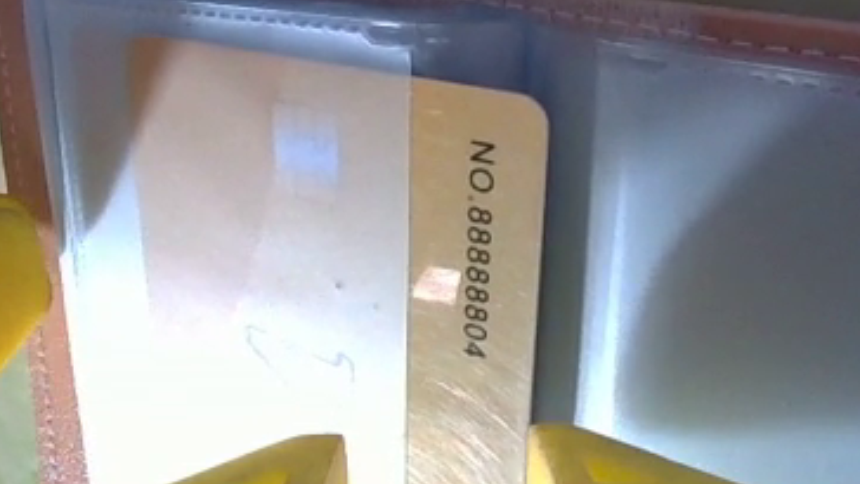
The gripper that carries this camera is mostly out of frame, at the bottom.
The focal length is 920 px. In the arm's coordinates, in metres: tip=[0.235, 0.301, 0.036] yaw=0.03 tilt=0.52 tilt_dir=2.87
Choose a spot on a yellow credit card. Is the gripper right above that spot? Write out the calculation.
Yellow credit card: at (473, 258)
Going straight down, the gripper lands at: (488, 411)
Error right in the picture ~ -0.001 m
Error up in the picture ~ 0.019 m
Picture right, in the arm's axes = (cos(yaw), sin(yaw)) = (cos(0.03), sin(0.03)) = (1.000, 0.030)
Picture up, in the arm's axes = (-sin(yaw), cos(yaw)) = (-0.030, 1.000)
Move = error right * picture right + error up * picture up = -0.001 * (1.000, 0.030) + 0.019 * (-0.030, 1.000) = (-0.002, 0.019) m
New position = tip + move = (0.235, 0.301) + (-0.002, 0.019) = (0.233, 0.320) m
Length of the move = sqrt((-0.002)**2 + 0.019**2) = 0.019 m
Lined up (within 0.02 m)? 0.019 < 0.02, so yes
